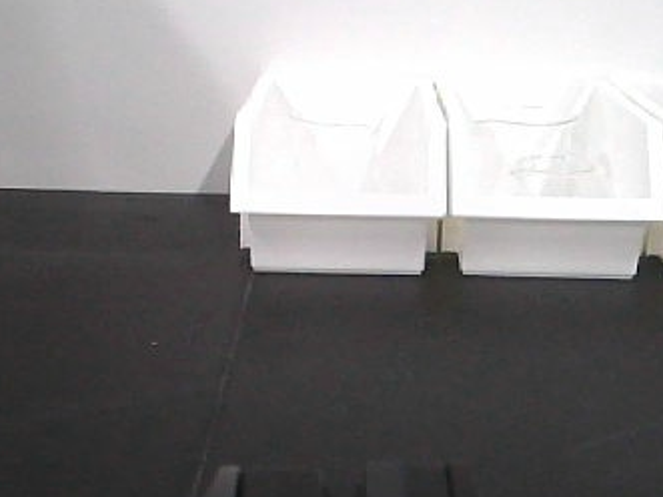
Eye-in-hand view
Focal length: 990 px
[request] What distance separates the surface at 455,101 from the camera? Report lengths in millimetres.
[reply] 859 millimeters
[request] Checking: how far is the surface at 429,149 from the surface at 655,307? Report lengths in millimetres.
[reply] 192 millimeters
[request] which one is more distant the surface at 429,149 or the surface at 361,409
[reply] The surface at 429,149
[request] Let me know the depth of the surface at 147,75. Report lengths in millimetres.
[reply] 898 millimeters
[request] I want the one farther from the camera, the surface at 21,3 or the surface at 655,307.
[reply] The surface at 21,3
[request] For the log: distance between the surface at 147,75 and the surface at 455,101? Report lengths in millimetres.
[reply] 275 millimeters
